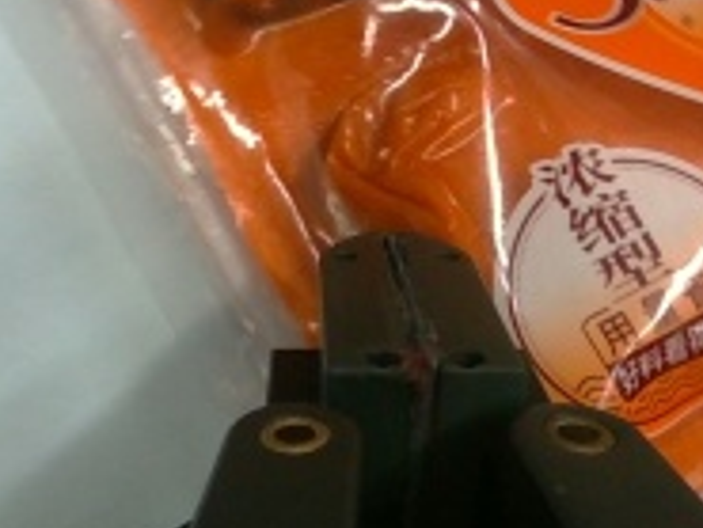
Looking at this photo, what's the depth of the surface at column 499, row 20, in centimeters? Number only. 11.7
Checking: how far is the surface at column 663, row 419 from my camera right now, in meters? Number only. 0.100
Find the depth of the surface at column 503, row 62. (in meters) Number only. 0.114
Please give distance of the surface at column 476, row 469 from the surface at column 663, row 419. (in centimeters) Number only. 3.5
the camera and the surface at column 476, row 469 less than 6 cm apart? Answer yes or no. no
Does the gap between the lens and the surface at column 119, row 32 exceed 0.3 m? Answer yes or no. no
